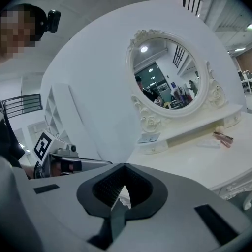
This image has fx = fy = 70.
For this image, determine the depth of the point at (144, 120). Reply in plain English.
Roughly 54 cm from the viewpoint.
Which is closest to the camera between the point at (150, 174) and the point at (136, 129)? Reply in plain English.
the point at (150, 174)
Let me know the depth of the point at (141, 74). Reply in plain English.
It's 51 cm away.
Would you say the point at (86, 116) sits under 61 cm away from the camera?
no
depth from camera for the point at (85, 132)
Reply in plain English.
Roughly 88 cm.
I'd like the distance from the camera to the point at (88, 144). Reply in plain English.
I'd say 86 cm.
